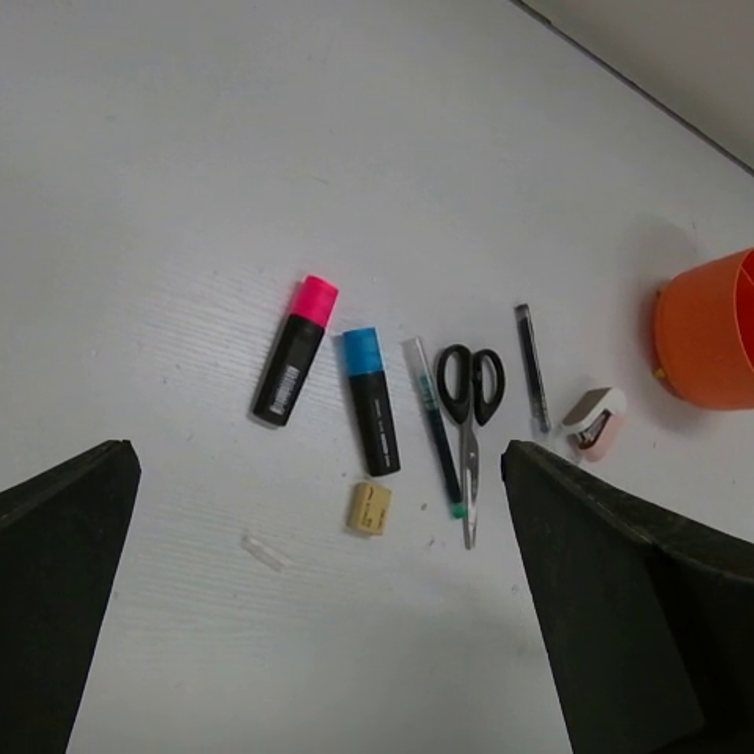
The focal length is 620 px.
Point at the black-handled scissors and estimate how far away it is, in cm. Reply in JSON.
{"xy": [467, 404], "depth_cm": 47.8}
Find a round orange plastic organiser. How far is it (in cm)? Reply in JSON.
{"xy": [742, 325], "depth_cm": 55.2}
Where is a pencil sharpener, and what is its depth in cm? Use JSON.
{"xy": [592, 424], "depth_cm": 52.5}
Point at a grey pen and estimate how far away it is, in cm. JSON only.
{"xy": [525, 330], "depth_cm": 52.4}
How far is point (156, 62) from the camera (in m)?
0.40
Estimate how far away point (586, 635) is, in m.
0.10
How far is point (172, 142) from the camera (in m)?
0.40
